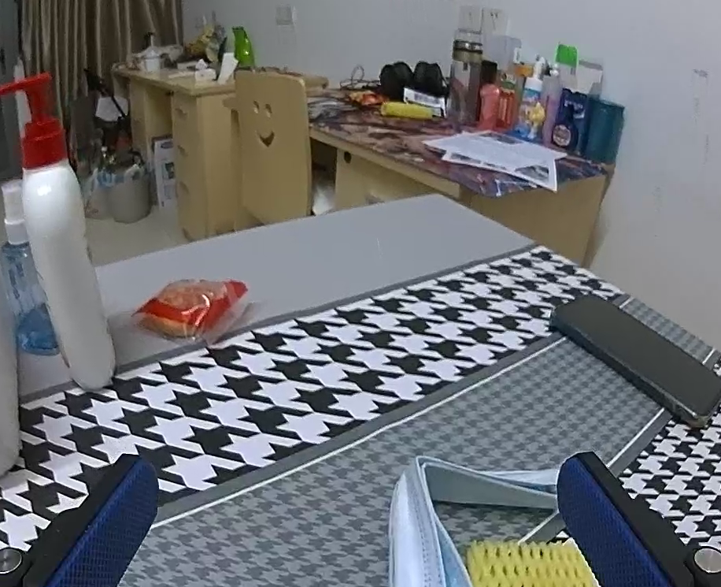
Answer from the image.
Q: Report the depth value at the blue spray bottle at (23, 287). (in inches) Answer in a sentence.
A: Measured from the camera, the blue spray bottle at (23, 287) is 11.3 in away.
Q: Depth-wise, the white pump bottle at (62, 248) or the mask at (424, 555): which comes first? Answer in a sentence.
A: Of the two, the white pump bottle at (62, 248) and the mask at (424, 555), the one nearest the camera is the mask.
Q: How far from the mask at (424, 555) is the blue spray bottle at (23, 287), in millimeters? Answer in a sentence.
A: The vector from the blue spray bottle at (23, 287) to the mask at (424, 555) has a length of 310 mm.
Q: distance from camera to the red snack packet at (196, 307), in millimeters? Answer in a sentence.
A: The red snack packet at (196, 307) sits 332 mm from the camera.
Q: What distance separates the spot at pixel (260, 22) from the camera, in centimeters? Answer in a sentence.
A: From the lens, the spot at pixel (260, 22) is about 215.7 cm away.
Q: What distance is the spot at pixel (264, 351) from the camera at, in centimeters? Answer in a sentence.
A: Seen from the camera, the spot at pixel (264, 351) lies at a depth of 33.2 cm.
